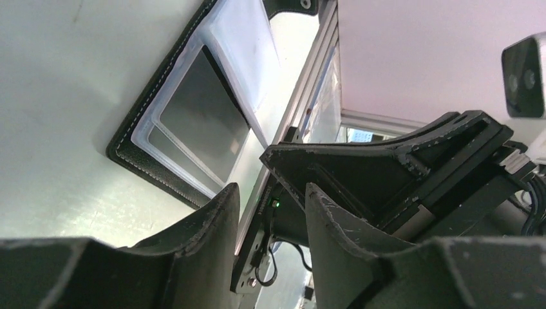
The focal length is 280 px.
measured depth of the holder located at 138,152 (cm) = 14.0
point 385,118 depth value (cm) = 62.9
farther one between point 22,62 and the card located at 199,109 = card located at 199,109
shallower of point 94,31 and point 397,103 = point 94,31
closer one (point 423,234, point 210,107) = point 423,234
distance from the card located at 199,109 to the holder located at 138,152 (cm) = 4.7
